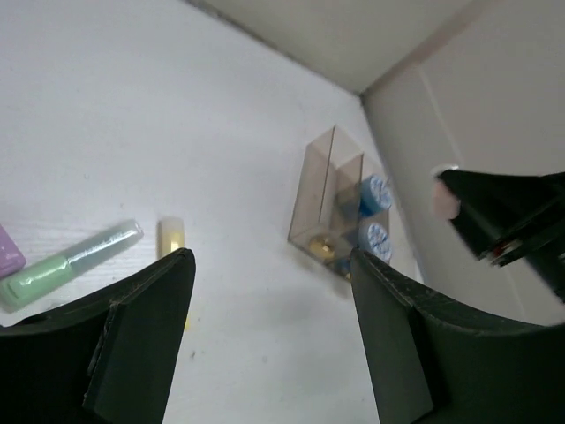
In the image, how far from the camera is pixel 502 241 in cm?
31.8

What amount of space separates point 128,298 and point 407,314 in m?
0.07

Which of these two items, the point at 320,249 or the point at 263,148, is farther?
the point at 263,148

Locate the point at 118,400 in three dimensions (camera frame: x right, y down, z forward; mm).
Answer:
(-40, 44, 82)

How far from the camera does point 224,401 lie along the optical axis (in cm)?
33.8

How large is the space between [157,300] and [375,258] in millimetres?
76

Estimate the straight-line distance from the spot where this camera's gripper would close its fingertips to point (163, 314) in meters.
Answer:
0.05

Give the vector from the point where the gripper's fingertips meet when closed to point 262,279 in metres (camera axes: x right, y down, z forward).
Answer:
(-0.022, 0.061, 0.282)

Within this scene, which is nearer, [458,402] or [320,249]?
[458,402]

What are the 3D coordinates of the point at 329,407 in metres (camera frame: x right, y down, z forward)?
(0.056, 0.236, 0.426)

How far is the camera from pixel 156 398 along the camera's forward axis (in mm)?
106

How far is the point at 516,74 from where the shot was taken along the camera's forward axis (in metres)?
0.71

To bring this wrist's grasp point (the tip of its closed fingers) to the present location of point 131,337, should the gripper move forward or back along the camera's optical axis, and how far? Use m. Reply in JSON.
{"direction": "back", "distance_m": 0.061}

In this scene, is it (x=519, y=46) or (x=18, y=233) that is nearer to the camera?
(x=18, y=233)

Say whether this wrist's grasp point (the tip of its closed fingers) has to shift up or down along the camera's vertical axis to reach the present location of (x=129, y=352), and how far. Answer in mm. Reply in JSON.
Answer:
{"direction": "down", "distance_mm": 18}

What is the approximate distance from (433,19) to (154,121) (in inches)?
27.35

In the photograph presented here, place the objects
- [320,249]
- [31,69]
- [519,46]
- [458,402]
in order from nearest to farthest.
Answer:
[458,402] < [31,69] < [320,249] < [519,46]

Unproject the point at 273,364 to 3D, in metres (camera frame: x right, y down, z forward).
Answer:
(-0.013, 0.168, 0.393)

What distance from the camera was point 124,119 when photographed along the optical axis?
0.38m

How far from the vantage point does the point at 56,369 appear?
0.06 m

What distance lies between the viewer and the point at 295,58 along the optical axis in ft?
2.50

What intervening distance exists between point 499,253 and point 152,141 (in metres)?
0.38

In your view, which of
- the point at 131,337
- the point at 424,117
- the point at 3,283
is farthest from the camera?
the point at 424,117

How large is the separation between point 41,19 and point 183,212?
25.0 centimetres

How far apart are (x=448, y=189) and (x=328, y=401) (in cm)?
29.4

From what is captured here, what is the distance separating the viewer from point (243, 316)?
39.1 cm

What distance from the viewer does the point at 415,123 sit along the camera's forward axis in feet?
2.81
